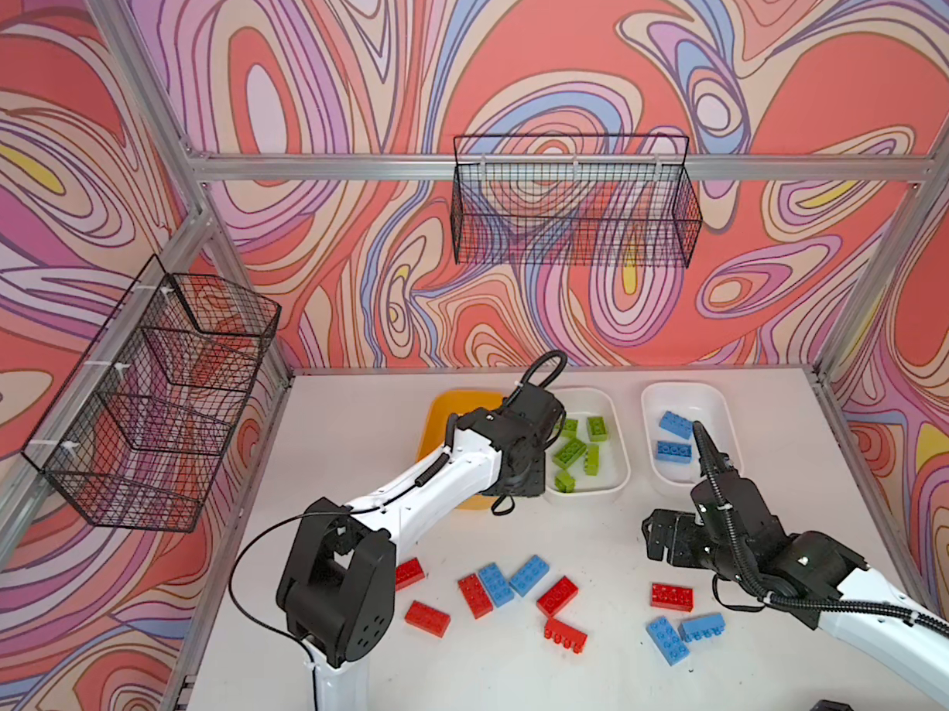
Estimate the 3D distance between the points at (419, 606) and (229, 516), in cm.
44.4
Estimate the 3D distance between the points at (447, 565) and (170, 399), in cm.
48.8
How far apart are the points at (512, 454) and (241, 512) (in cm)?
68.3
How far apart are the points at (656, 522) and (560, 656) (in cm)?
28.6
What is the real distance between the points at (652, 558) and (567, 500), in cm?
30.4
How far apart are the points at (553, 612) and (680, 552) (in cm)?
26.8
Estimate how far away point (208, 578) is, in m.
0.99
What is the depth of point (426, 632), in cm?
87.1
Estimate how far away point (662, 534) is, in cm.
72.2
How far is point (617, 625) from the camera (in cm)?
88.6
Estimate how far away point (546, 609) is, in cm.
88.1
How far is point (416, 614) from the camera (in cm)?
87.9
